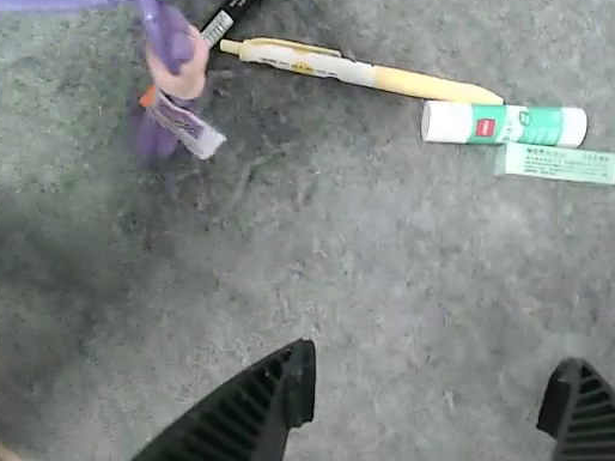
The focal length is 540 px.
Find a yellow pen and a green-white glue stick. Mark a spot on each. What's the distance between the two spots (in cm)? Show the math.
Yellow pen: pixel (303, 59), depth ≈ 27.1 cm
Green-white glue stick: pixel (449, 122), depth ≈ 26.5 cm
Difference in the image plane ≈ 7.9 cm
Depth difference = 27.1 − 26.5 = 0.6 cm
Distance = √(difference in the image plane² + depth difference²) = √(7.9² + 0.6²) = 7.9 cm
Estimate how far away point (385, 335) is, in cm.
27.8
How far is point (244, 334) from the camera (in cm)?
27.1
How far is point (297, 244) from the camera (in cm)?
27.3
